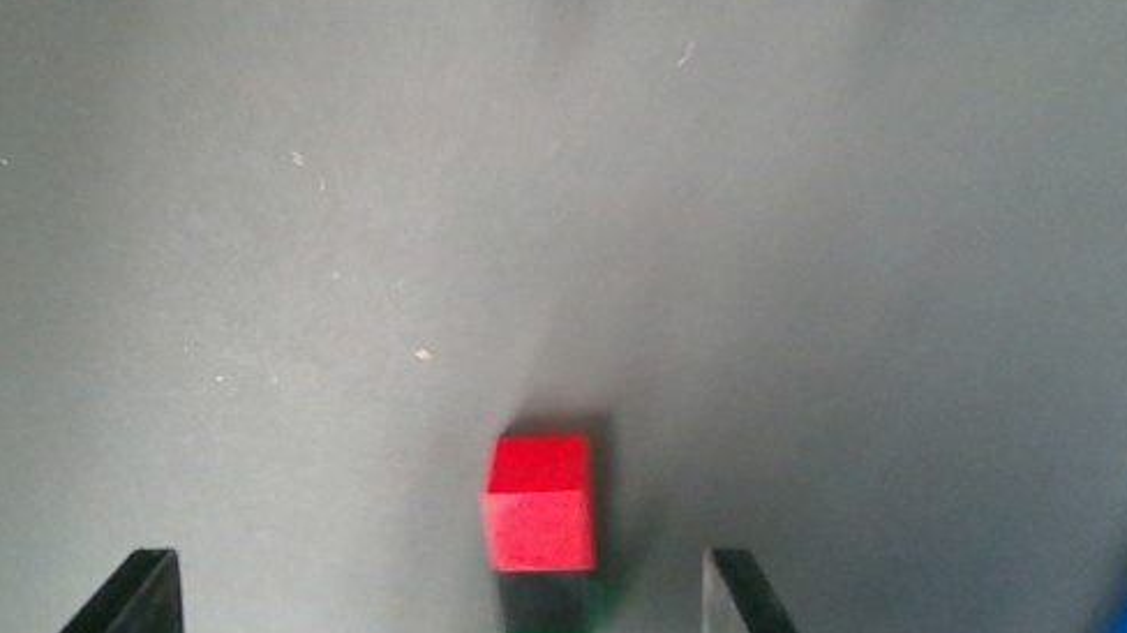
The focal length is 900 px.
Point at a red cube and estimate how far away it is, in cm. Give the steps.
Pixel: (536, 495)
Edges: (535, 438), (540, 570)
Size in pixels = √((540 - 535)² + (570 - 438)²) = 132 px
Physical size ≈ 4.8 cm
Distance from the camera = focal length · physical size / size in pixels = 900 · 4.8 / 132 = 32.7 cm
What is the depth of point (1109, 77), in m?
0.285
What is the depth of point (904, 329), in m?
0.323
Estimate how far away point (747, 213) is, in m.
0.311
